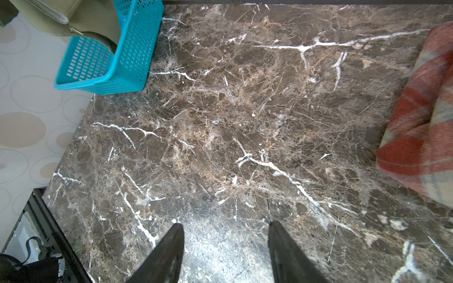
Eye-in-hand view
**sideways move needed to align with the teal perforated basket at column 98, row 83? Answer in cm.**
Left 28.4 centimeters.

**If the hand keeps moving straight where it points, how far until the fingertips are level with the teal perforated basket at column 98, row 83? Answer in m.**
0.312 meters.

